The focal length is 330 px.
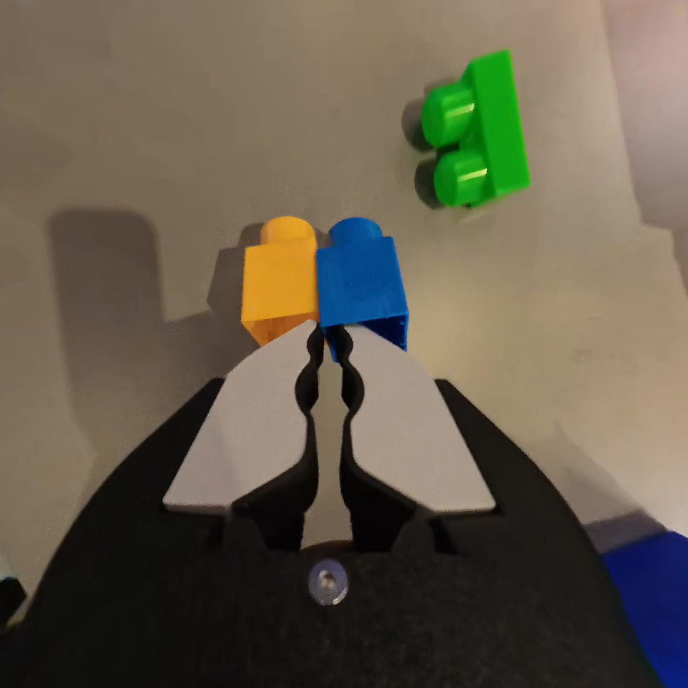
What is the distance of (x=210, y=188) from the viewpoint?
182 mm

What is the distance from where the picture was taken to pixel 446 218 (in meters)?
0.20

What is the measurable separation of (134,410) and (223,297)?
0.08 m

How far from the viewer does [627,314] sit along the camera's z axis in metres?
0.23

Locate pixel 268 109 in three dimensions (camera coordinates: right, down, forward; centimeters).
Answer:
(-4.1, -12.6, 18.2)

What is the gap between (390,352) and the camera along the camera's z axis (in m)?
0.11

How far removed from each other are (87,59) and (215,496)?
0.23 metres

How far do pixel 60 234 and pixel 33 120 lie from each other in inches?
2.17

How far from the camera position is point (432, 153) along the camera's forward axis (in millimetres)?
198

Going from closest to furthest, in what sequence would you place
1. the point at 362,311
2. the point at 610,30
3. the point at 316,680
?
the point at 316,680 → the point at 362,311 → the point at 610,30

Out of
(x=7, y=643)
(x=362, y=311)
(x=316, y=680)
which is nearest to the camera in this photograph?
(x=316, y=680)

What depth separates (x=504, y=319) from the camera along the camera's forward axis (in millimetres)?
218

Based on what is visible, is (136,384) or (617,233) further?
(617,233)

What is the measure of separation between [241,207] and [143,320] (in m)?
0.08

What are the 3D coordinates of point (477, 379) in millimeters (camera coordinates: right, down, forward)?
(86, 24, 221)

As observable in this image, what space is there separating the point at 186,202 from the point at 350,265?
0.11 metres

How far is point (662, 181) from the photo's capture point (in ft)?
0.73

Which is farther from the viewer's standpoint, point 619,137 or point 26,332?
point 619,137

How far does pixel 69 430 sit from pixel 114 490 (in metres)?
0.17

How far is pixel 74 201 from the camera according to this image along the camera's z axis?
172mm

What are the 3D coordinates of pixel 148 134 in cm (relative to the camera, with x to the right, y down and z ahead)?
(-10.3, -11.0, 17.4)

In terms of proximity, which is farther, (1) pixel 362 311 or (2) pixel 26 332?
(2) pixel 26 332

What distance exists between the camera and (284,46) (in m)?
0.18
